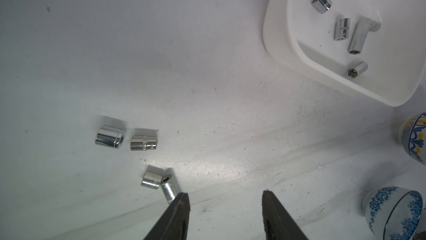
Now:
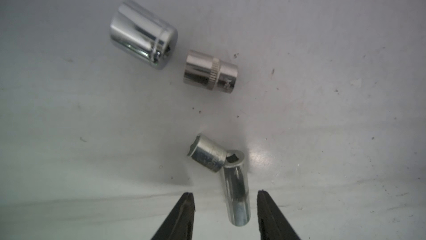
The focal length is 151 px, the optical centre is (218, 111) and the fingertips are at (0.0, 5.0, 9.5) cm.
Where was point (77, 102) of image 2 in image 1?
[77, 172]
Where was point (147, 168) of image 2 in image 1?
[120, 198]
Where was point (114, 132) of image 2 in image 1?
[99, 182]
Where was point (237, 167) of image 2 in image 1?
[167, 183]
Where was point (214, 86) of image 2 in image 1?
[146, 148]
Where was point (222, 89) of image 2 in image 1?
[150, 148]
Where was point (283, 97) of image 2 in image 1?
[187, 141]
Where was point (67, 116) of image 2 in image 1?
[72, 180]
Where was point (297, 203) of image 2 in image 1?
[216, 195]
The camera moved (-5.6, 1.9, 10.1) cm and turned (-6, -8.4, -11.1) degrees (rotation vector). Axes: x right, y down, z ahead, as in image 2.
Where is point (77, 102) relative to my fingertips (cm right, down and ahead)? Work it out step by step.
Same point in image 1: (77, 172)
Lens distortion: small
With the camera's turn undone = (77, 172) rotated by (6, 8.4, 11.1) degrees = (110, 127)
Parallax in x = 110 - 77 = 33 px
Pixels from centre = 110 - 218 = -108 px
Depth = (focal length × move right - pixels from centre × move ahead) / parallax = (151 × (-5.6) - (-108) × 10.1) / 33 = (-845.6 - (-1090.8)) / 33 = 245.2 / 33 = 7.4 cm
Right of the camera = (x - centre x) × depth / focal length = (77 - 218) × 7.4 / 151 = -6.9 cm
Down from the camera = (y - centre y) × depth / focal length = (102 - 111) × 7.4 / 151 = -0.4 cm
Offset = (right, down, depth) - fingertips = (-6.9, -0.4, 7.4) - (0.0, 5.0, 9.5) = (-6.9, -5.4, -2.1) cm
Would the fingertips close on that exact spot? no
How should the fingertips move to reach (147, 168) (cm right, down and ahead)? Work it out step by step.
Same point in image 1: (120, 198)
Lens distortion: small, but non-square pixels can throw off triangulation
Depth by eye ≈ 9.9 cm
Right of the camera ≈ -4.7 cm
Down from the camera ≈ 3.5 cm
Offset = (right, down, depth) - fingertips = (-4.7, 3.5, 9.9) - (0.0, 5.0, 9.5) = (-4.7, -1.5, 0.4) cm
Would the fingertips close on that exact spot? maybe
